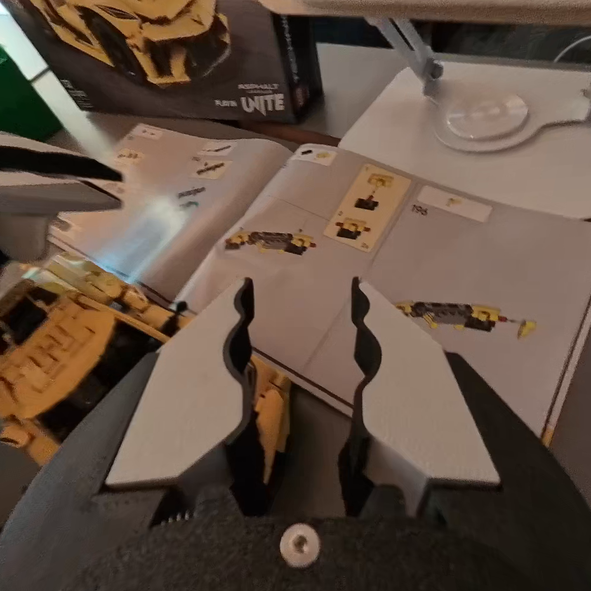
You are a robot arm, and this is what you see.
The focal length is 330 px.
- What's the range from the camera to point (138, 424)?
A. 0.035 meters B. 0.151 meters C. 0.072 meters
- C
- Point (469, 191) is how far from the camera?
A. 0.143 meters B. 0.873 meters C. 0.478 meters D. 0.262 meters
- D
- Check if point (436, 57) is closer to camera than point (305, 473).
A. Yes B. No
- B
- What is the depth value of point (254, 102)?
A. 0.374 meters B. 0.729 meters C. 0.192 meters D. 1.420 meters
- A
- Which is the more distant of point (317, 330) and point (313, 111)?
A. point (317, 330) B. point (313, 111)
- B
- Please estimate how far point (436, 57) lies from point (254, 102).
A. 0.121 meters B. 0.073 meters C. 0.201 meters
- C
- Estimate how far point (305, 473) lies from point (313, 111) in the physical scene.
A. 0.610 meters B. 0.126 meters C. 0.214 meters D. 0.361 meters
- D
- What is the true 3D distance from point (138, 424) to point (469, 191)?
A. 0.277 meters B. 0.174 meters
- A
